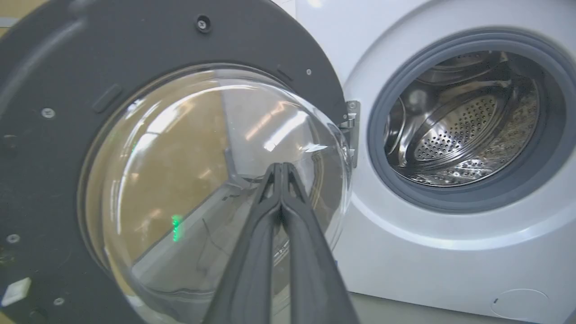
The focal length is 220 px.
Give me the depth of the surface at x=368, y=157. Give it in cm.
45.2 cm
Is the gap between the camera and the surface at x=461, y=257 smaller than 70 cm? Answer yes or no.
yes
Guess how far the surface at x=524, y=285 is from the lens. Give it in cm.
43.7 cm
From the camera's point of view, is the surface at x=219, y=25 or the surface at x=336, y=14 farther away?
the surface at x=336, y=14
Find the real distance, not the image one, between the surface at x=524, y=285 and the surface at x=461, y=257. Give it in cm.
15.5 cm
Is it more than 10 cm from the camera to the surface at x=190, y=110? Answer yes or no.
yes
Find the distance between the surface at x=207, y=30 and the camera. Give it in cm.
20.3 cm
